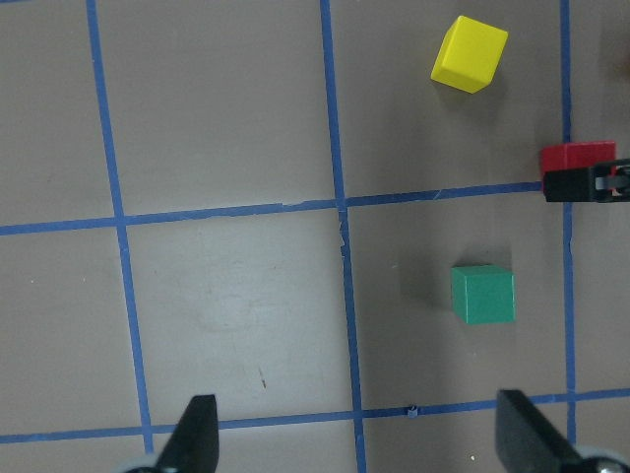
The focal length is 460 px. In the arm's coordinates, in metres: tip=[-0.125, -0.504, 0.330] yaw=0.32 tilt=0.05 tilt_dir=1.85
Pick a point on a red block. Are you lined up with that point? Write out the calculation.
Red block: at (569, 155)
Where the gripper would land: (331, 269)
Offset right in the picture: about 0.229 m
Offset up in the picture: about 0.112 m
Picture right, in the arm's axes = (cos(yaw), sin(yaw)) = (cos(0.32), sin(0.32)) = (0.949, 0.315)
Picture up, in the arm's axes = (-sin(yaw), cos(yaw)) = (-0.315, 0.949)
Move = offset right * picture right + offset up * picture up = 0.229 * (0.949, 0.315) + 0.112 * (-0.315, 0.949) = (0.182, 0.178) m
Goal = tip + move = (-0.125, -0.504) + (0.182, 0.178) = (0.057, -0.326) m
Distance to move = sqrt(0.182^2 + 0.178^2) = 0.255 m
Lined up (within 0.02 m)? 0.255 >= 0.02, so no
